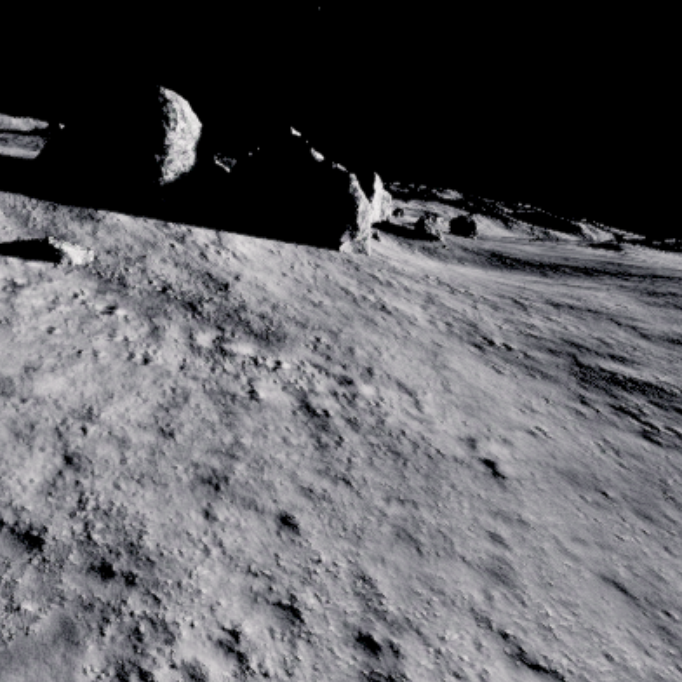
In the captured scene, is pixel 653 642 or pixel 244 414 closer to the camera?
pixel 653 642

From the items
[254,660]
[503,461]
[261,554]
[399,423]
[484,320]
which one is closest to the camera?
[254,660]

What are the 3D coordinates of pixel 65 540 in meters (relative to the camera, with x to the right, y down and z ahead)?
(-4.28, 3.16, 9.55)

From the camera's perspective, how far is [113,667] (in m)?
7.51

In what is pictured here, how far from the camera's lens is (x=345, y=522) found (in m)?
11.2

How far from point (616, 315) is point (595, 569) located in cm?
3103

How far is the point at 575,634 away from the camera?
9.04 meters

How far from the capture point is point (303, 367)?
18938 millimetres

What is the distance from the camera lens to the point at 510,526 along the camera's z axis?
1189cm

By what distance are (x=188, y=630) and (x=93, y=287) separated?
15.8 meters

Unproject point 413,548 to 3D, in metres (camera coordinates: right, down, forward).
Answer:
(1.45, 4.04, 10.74)

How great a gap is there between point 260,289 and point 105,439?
14631mm

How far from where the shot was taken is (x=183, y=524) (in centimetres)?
1039

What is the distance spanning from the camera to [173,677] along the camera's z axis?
7472mm

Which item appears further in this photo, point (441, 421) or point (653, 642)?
point (441, 421)

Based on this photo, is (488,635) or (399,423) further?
(399,423)

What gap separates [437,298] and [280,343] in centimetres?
1501

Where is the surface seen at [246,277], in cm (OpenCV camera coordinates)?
(-439, -306, 2775)

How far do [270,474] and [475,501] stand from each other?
4.71 m

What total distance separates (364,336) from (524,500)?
11623 mm

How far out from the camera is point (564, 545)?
1146 centimetres

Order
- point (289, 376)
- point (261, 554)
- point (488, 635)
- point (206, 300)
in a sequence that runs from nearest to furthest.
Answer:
point (488, 635) < point (261, 554) < point (289, 376) < point (206, 300)

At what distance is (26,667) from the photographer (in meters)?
7.36
